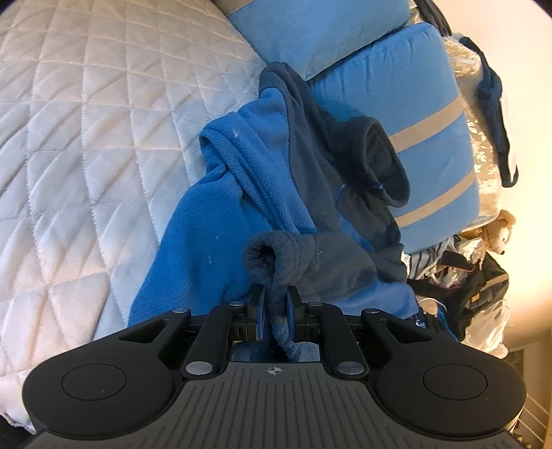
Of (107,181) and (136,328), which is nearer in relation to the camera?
(136,328)

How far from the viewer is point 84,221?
0.13 metres

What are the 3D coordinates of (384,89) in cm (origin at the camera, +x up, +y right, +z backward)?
(26.2, 20.4, -39.1)

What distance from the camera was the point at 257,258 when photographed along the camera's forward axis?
0.14m

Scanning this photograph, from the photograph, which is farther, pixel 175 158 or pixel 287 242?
pixel 175 158

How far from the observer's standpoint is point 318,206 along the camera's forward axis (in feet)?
1.09

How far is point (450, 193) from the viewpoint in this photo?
54.1 centimetres

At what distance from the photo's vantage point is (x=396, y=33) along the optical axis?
33.2cm

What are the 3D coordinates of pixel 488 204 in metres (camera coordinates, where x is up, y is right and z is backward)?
(0.098, 0.769, -0.681)

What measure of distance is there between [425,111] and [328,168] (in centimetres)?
25.1

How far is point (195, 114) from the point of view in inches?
9.05

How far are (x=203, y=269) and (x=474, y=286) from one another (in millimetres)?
903

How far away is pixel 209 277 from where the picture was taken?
17.6cm

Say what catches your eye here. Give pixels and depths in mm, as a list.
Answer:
- white quilted bed (86, 138): 140 mm

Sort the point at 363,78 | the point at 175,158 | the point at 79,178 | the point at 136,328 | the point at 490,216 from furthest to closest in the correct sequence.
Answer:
the point at 490,216, the point at 363,78, the point at 175,158, the point at 79,178, the point at 136,328

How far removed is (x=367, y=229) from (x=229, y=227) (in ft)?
1.23

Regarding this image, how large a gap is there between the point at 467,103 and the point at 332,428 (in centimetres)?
74.9

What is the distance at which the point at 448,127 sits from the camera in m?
0.43
